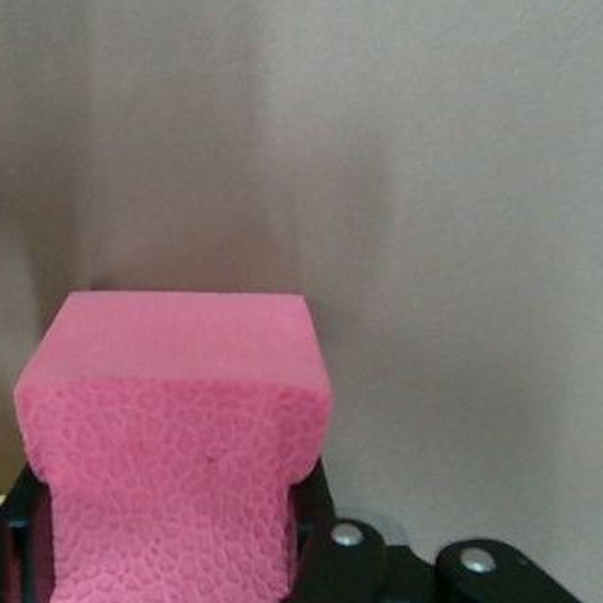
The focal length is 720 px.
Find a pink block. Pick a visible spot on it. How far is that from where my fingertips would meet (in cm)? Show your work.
Where the fingertips would meet: at (177, 500), depth: about 16.4 cm
Pink block: at (173, 407), depth: about 12.8 cm
Forward = object depth - fingertip depth = 12.8 - 16.4 = -3.6 cm
Right of the fingertips: about 0.2 cm
Down from the fingertips: about -3.0 cm
Distance = sqrt(forward^2 + right^2 + down^2) = sqrt((-3.6)^2 + 0.2^2 + (-3.0)^2) = 4.7 cm
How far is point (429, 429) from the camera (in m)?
0.195
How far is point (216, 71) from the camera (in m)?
0.171
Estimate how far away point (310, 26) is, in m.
0.168
